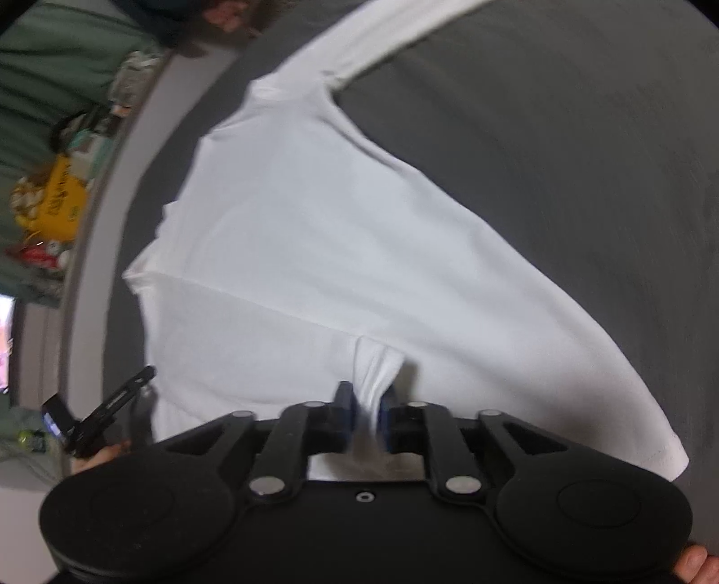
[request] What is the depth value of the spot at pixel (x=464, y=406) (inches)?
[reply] 6.0 in
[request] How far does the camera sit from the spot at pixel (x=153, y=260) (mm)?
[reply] 445 mm
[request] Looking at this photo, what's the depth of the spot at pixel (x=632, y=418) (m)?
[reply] 0.097 m
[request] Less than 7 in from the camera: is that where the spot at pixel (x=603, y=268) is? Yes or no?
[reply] yes
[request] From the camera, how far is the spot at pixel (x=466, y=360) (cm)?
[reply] 15.5 cm
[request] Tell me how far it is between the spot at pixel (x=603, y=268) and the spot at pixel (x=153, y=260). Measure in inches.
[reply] 21.5 in
